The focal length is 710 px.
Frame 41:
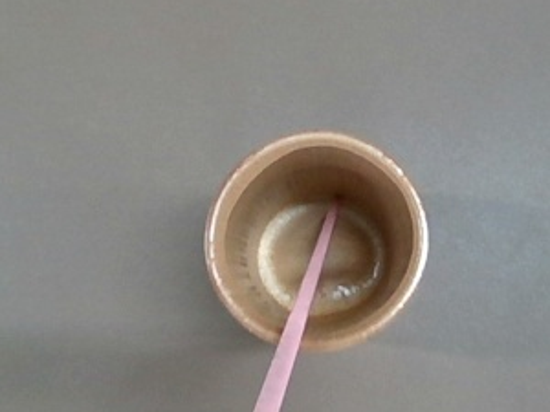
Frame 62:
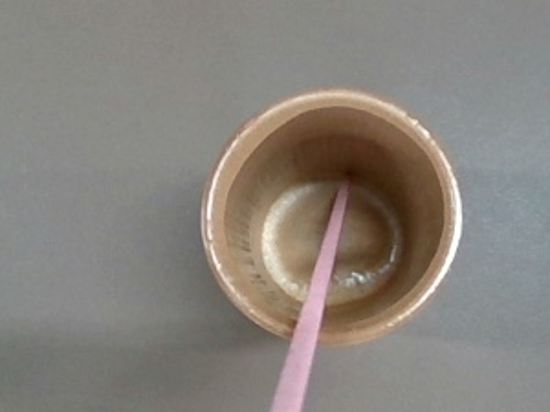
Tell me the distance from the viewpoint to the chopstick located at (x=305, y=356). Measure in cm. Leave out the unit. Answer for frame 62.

19.0

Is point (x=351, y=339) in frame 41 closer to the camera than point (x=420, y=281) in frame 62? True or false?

False.

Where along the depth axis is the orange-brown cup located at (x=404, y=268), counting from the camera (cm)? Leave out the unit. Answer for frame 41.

26.1

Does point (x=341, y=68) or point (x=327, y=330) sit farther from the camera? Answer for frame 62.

point (x=341, y=68)

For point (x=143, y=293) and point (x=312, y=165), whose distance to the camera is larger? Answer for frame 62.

point (x=143, y=293)

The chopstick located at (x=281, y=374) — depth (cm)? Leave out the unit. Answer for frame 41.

22.5

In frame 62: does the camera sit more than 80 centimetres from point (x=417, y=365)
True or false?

False.

